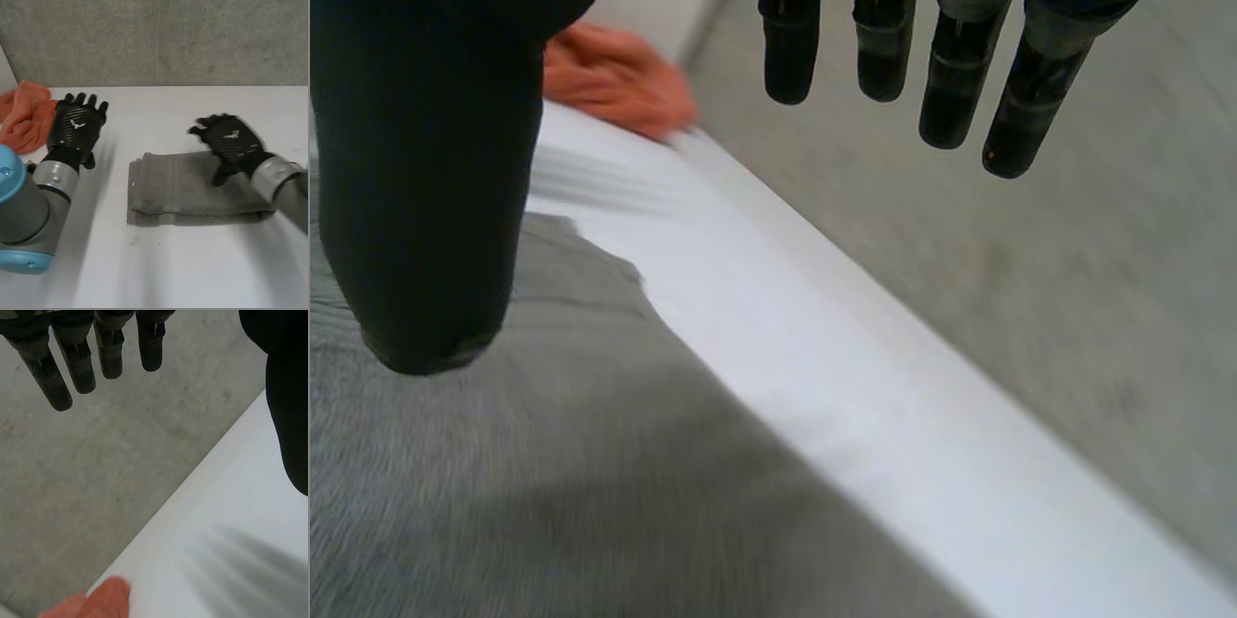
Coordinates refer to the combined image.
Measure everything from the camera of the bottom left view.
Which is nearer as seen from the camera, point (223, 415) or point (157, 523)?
point (157, 523)

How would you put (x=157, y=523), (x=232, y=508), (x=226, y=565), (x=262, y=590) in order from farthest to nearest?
(x=157, y=523) → (x=232, y=508) → (x=226, y=565) → (x=262, y=590)

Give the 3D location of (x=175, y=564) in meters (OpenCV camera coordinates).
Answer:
(0.033, 0.156, 0.388)

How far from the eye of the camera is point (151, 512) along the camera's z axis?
668 mm

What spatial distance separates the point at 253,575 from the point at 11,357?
663mm

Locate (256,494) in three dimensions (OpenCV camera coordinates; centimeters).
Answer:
(14.6, 4.4, 35.7)

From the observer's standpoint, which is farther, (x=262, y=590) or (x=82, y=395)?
(x=82, y=395)

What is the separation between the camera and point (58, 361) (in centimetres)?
61.4

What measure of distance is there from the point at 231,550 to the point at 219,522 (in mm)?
74

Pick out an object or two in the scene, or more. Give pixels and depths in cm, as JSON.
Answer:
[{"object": "orange cloth", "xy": [97, 601], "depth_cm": 42.3}]

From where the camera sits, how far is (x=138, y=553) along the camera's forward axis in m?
0.55

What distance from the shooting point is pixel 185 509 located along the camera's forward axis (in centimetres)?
52.7

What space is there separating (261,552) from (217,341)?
622 millimetres

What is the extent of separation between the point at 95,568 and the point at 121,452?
0.31 metres

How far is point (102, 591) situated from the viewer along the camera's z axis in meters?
0.44

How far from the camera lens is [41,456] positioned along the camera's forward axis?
2.000 feet

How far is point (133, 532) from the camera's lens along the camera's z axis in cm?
65.9

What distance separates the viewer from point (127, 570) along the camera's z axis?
53.1cm
